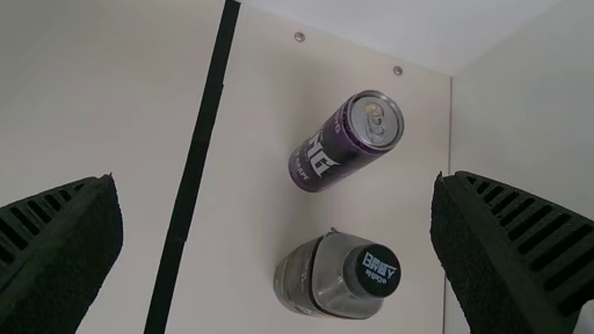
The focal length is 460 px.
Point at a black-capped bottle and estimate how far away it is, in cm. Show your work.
Position in the image: (340, 274)
Opposite edges: (327, 314), (349, 235)
Apparent span = √((349 - 327)² + (314 - 235)²) = 82 px
True span ≈ 6.4 cm
Distance from the camera = focal length × true span / apparent span = 460 × 6.4 / 82 = 35.9 cm
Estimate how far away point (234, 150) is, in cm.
49.3
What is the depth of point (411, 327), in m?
0.503
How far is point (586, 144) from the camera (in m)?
0.406
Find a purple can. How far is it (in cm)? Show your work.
Position in the image: (363, 129)
Opposite edges: (325, 122), (365, 164)
Apparent span = √((365 - 325)² + (164 - 122)²) = 58 px
True span ≈ 5.1 cm
Distance from the camera = focal length × true span / apparent span = 460 × 5.1 / 58 = 40.4 cm
